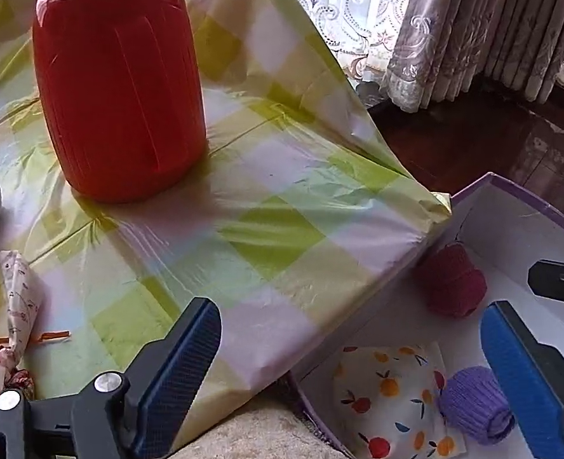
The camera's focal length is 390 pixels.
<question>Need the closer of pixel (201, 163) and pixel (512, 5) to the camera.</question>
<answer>pixel (201, 163)</answer>
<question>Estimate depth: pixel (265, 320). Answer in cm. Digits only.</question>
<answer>23.7</answer>
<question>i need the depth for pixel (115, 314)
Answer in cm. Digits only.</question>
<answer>23.7</answer>
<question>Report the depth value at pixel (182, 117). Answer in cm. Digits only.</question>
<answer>27.2</answer>
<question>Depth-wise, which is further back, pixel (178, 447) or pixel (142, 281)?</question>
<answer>pixel (142, 281)</answer>
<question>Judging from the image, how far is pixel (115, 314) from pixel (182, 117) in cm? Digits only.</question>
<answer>14.4</answer>
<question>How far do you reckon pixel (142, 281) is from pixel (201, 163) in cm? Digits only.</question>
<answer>11.9</answer>
